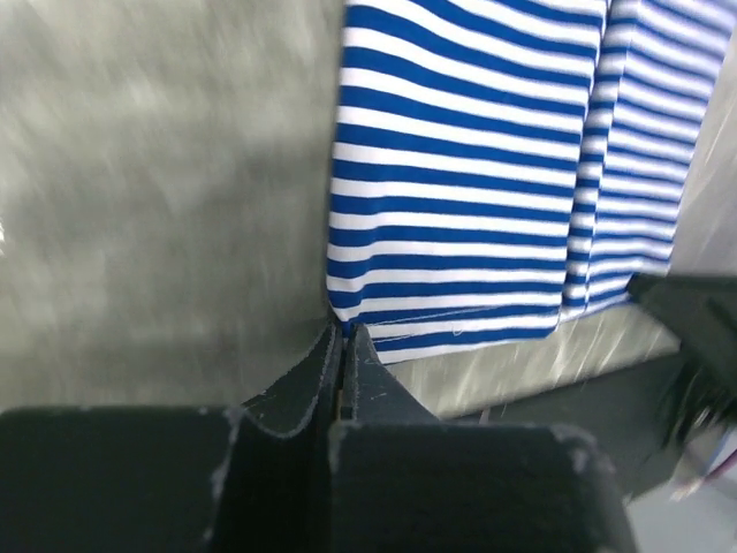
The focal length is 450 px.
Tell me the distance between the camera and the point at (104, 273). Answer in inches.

Close to 4.4 inches.

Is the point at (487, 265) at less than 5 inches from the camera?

No

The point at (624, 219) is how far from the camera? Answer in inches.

Around 8.3 inches.

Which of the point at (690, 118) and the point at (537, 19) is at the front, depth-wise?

The point at (537, 19), I think.

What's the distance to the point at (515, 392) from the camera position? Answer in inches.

I'd estimate 8.7 inches.

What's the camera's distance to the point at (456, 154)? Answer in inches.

It's about 5.9 inches away.

